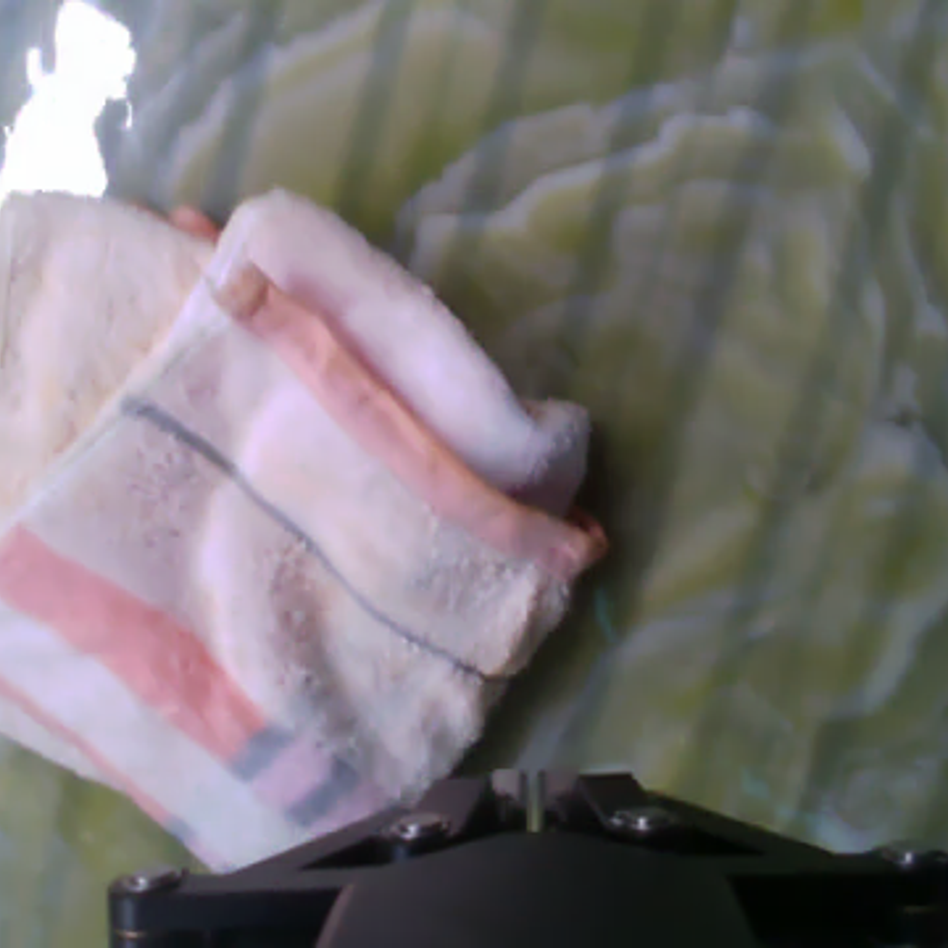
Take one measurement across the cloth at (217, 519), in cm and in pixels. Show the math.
Actual size ≈ 18.3 cm
Edge pixels: (70, 764), (379, 253)
Size in pixels = sqrt((379 - 70)^2 + (764 - 253)^2) = 597 px
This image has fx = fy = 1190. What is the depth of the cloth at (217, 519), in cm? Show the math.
Depth = focal length * actual size / size in pixels = 1190 * 18.3 / 597 = 36.5 cm
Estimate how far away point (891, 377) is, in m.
0.375
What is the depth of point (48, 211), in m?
0.339
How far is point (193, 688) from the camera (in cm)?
34.8
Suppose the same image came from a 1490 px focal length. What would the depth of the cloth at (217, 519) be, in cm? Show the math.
Depth = focal length * actual size / size in pixels = 1490 * 18.3 / 597 = 45.7 cm
